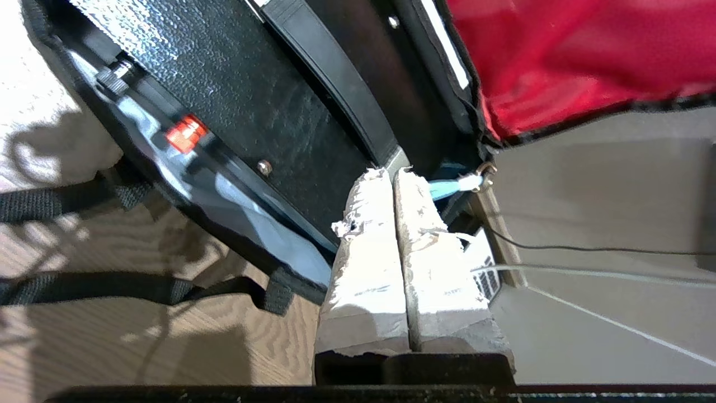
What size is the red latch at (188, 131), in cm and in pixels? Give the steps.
Actual size ≈ 2.3 cm
Endpoints: (173, 147), (199, 121)
Size in the image = √((199 − 173)² + (147 − 121)²) = 37 px
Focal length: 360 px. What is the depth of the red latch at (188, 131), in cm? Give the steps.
Depth = focal length × actual size ÷ size in the image = 360 × 2.3 ÷ 37 = 22.4 cm
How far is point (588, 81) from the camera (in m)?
0.287
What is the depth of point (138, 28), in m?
0.190
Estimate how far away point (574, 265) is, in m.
0.543
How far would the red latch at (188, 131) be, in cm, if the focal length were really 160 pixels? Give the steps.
Depth = focal length × actual size ÷ size in the image = 160 × 2.3 ÷ 37 = 9.9 cm
